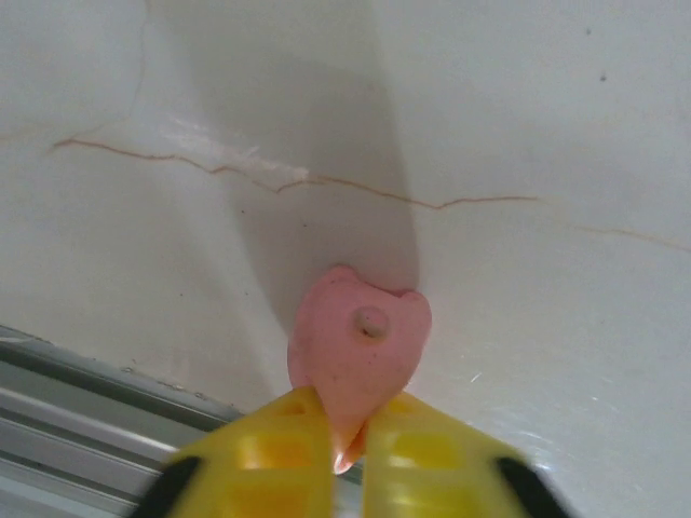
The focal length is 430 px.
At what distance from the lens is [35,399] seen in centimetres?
13.9

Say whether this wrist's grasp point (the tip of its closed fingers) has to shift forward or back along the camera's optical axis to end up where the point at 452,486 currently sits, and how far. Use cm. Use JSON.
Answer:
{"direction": "back", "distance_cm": 3.6}

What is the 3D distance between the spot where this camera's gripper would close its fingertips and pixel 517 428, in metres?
0.046

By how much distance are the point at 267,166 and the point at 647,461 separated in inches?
4.55

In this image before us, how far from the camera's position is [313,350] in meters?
0.081

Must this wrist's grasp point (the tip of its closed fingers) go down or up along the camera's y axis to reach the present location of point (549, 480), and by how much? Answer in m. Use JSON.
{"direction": "down", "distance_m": 0.027}

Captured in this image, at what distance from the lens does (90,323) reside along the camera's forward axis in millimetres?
114

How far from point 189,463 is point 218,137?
57 mm

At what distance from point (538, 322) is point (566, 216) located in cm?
2.5

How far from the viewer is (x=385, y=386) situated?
3.06 inches

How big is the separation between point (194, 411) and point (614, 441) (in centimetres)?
11.4

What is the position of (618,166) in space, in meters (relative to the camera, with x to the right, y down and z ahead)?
(0.046, -0.016, 0.071)

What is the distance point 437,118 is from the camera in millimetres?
72

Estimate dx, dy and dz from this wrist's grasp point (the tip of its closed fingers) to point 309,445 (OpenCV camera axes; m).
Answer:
(-0.007, -0.002, -0.023)

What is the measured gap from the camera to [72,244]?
101mm

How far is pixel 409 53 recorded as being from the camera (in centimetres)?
6.8

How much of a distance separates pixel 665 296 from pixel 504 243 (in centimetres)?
3.3

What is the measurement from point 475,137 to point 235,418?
0.101 metres

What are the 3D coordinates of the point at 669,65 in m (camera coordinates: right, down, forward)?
(0.049, -0.029, 0.063)

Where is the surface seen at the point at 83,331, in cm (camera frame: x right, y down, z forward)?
(-7.2, 2.0, 11.7)

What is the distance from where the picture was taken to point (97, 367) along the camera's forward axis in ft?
0.409

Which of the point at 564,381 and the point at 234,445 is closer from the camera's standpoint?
the point at 234,445

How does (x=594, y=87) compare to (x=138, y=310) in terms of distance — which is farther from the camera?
(x=138, y=310)

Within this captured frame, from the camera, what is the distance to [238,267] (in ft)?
0.314

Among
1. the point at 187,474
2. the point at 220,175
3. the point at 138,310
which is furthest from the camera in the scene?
the point at 138,310

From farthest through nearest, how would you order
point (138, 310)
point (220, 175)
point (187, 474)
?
point (138, 310), point (220, 175), point (187, 474)

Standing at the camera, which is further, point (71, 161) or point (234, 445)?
point (71, 161)
